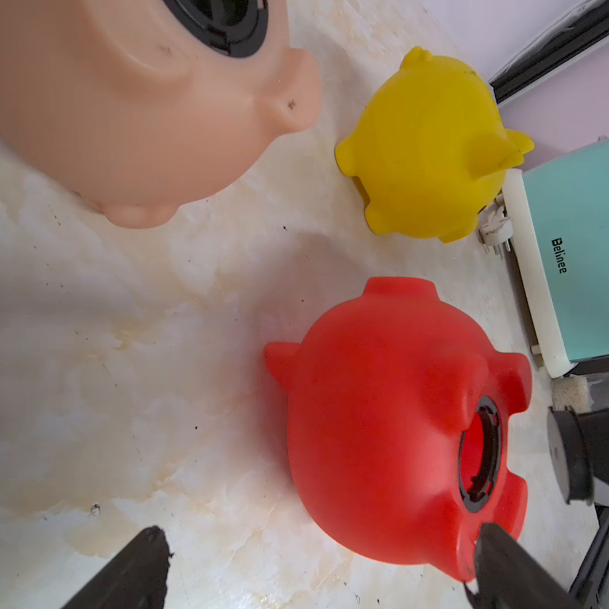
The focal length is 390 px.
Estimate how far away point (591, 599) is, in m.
0.45
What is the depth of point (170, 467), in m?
0.16
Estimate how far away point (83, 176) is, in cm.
12.5
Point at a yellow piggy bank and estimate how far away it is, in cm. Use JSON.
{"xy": [423, 149], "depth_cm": 25.2}
